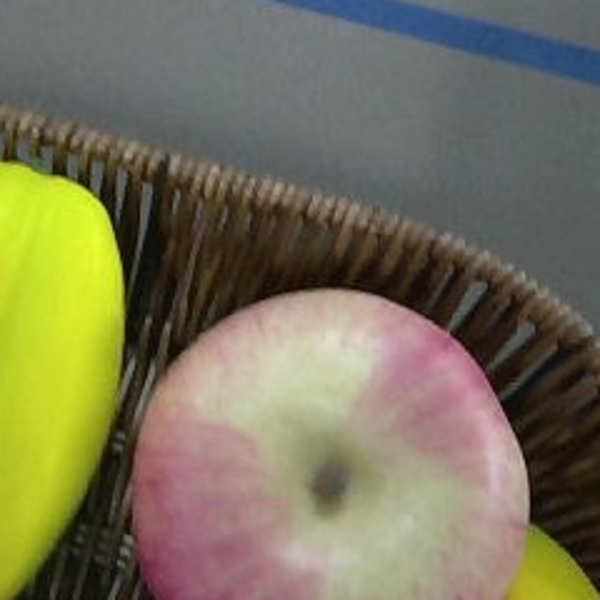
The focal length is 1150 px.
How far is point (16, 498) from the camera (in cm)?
22.5
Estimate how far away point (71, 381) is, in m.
0.230
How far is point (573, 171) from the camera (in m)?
0.317
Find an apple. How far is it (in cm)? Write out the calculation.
Pixel: (331, 478)
Edges: (131, 493), (526, 493)
Span in the image = 526 - 131 = 395 px
Actual span ≈ 7.6 cm
Distance = focal length · actual span / span in the image = 1150 · 7.6 / 395 = 22.1 cm
